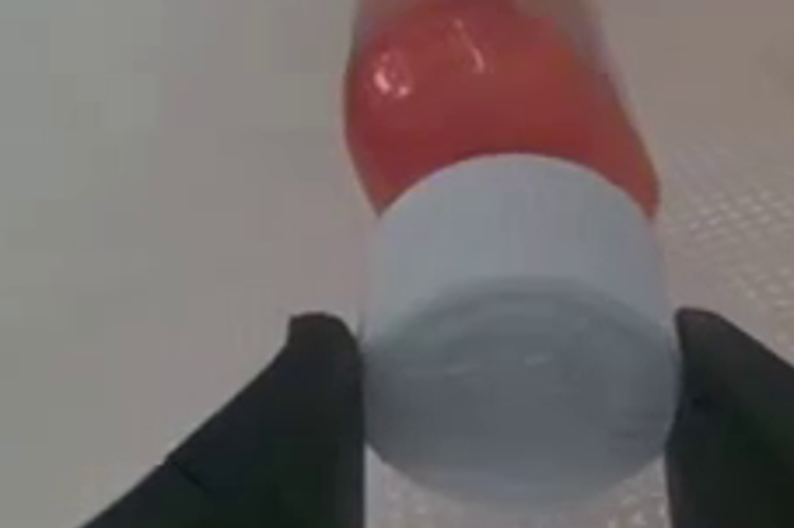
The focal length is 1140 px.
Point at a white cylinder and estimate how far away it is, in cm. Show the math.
Pixel: (519, 351)
Edges: (519, 159), (519, 501)
Apparent size = 501 - 159 = 342 px
Physical size ≈ 2.8 cm
Depth = focal length × physical size / apparent size = 1140 × 2.8 / 342 = 9.3 cm
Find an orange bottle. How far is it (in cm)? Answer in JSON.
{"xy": [480, 64], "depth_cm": 10.5}
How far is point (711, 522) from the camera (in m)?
0.082
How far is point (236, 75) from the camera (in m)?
0.204
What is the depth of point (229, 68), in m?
0.203
